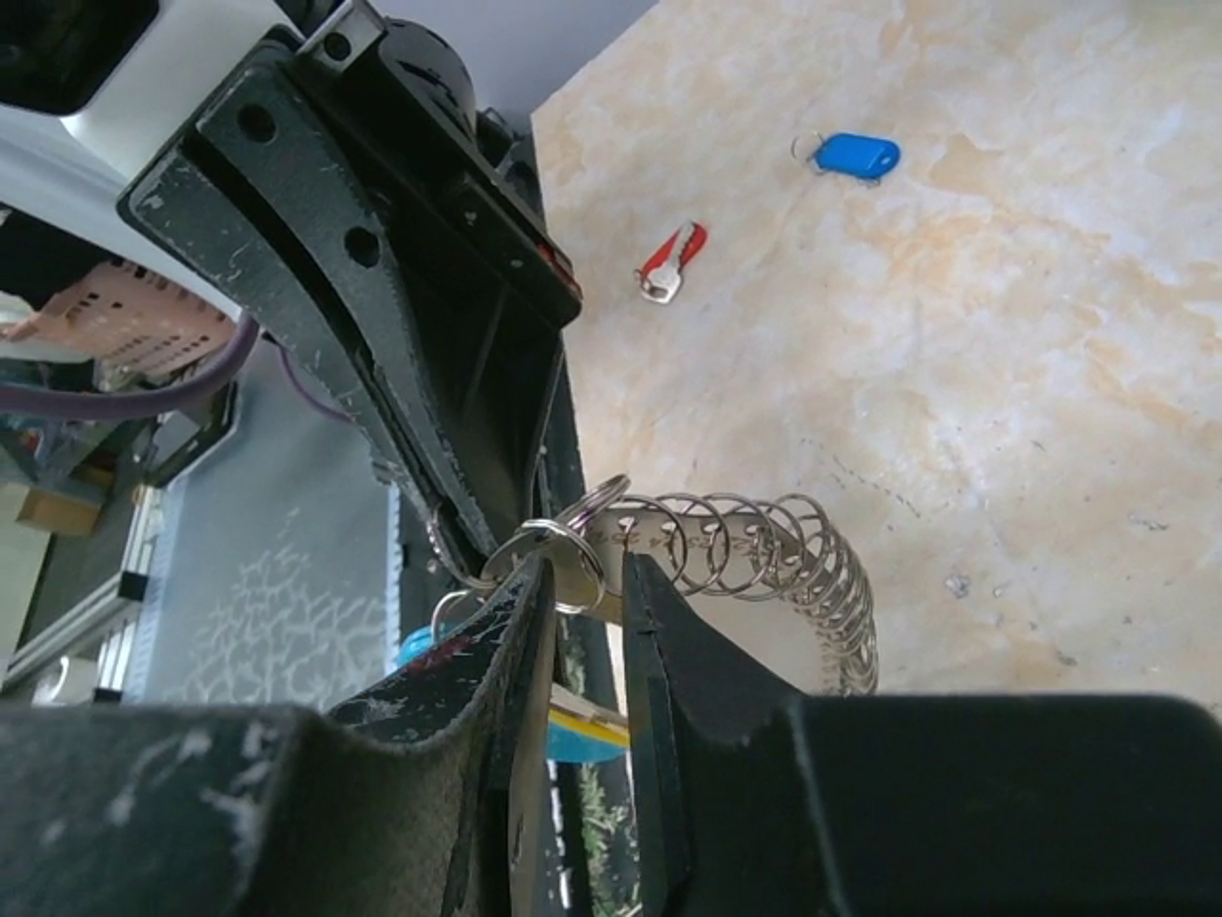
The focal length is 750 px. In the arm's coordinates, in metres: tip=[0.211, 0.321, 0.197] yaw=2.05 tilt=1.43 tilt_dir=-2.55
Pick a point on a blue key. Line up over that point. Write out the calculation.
Blue key: pixel (850, 153)
Spot straight below the gripper: (605, 573)
Offset right in the image ≈ 0.035 m
Offset up in the image ≈ 0.276 m
Image right, in the arm's axes = (cos(yaw), sin(yaw)) = (cos(2.05), sin(2.05)) = (-0.461, 0.887)
Image up, in the arm's axes = (-sin(yaw), cos(yaw)) = (-0.887, -0.461)
Move = offset right · image right + offset up · image up = 0.035 · (-0.461, 0.887) + 0.276 · (-0.887, -0.461) = (-0.261, -0.096) m
Target = tip + move = (0.211, 0.321) + (-0.261, -0.096) = (-0.050, 0.225) m
Length of the move = √((-0.261)² + (-0.096)²) = 0.278 m
Lined up before the move (within 0.02 m)? 0.278 ≥ 0.02, so no
